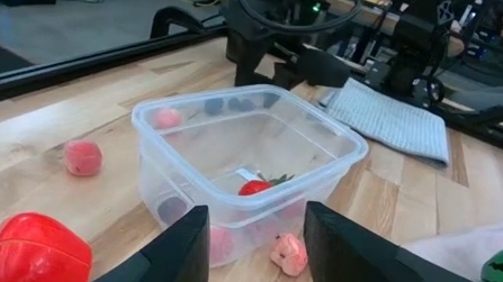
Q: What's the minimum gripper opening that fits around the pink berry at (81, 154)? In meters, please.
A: 0.030
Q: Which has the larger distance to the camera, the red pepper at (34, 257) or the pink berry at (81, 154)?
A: pink berry
